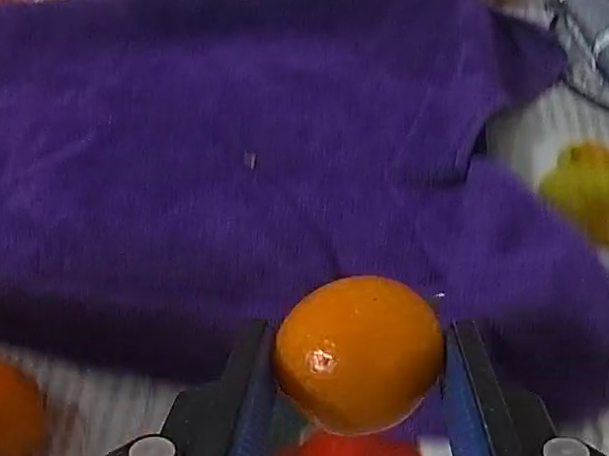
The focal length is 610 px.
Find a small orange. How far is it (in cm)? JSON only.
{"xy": [359, 347], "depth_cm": 10.6}
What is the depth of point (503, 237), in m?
0.199
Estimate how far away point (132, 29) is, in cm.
33.8
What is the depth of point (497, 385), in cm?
9.4
